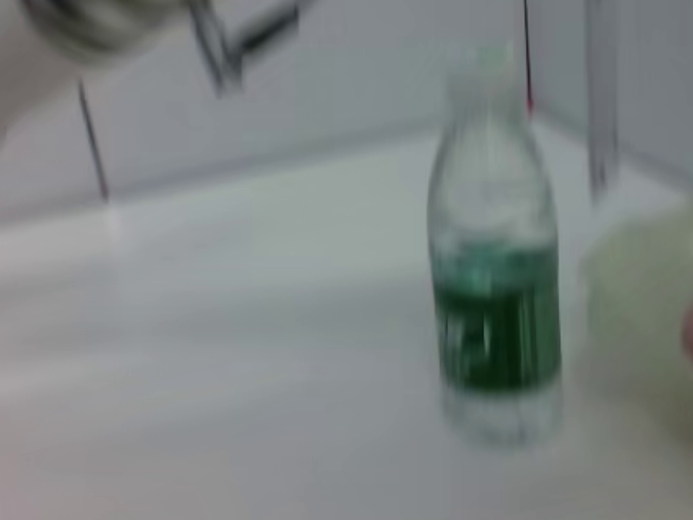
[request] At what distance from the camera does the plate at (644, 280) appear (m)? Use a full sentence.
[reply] Relative to the camera, the plate at (644, 280) sits at a depth of 0.530 metres.
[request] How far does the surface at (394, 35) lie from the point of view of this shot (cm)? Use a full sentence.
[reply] From where the picture was taken, the surface at (394, 35) is about 88.5 centimetres away.
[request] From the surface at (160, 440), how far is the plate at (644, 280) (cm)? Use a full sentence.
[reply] From the surface at (160, 440) to the plate at (644, 280) it is 27.0 centimetres.
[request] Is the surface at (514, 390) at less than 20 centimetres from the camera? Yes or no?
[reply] no
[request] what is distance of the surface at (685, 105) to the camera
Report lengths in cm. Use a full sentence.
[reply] Looking through the camera, the surface at (685, 105) is about 71.2 centimetres away.
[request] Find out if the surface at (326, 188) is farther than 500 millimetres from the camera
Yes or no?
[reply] yes
